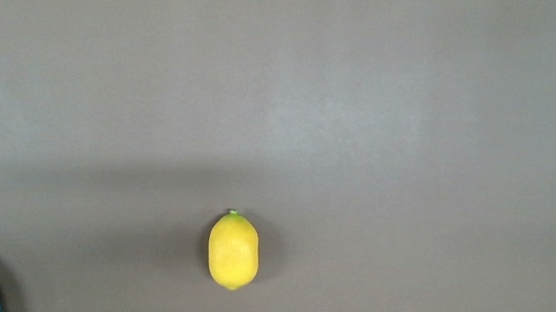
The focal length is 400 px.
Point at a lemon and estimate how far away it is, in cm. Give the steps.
Location: (234, 236)
Edge pixels: (233, 210), (233, 289)
Apparent size = 289 - 210 = 79 px
Real size ≈ 9.1 cm
Distance from the camera = focal length × real size / apparent size = 400 × 9.1 / 79 = 46.1 cm
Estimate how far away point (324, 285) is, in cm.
50.7
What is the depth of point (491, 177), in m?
0.509
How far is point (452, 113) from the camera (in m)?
0.502
